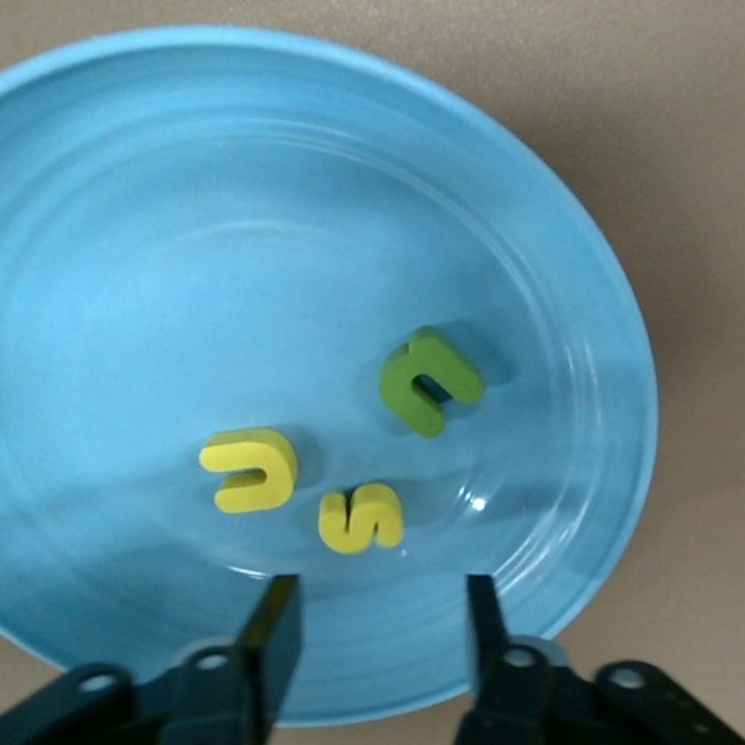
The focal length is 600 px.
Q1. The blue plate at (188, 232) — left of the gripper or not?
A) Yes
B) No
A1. A

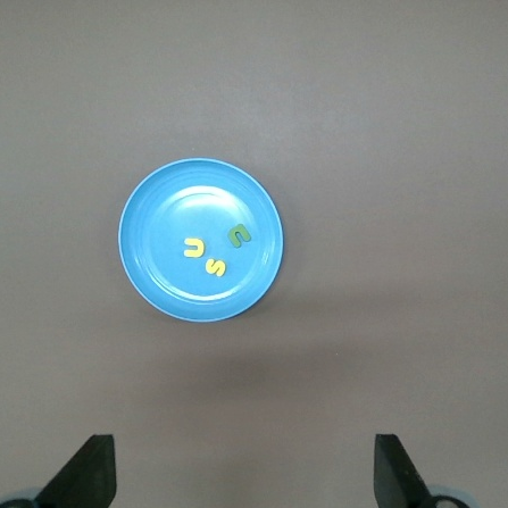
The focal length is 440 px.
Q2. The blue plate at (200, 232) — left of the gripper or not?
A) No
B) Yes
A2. B

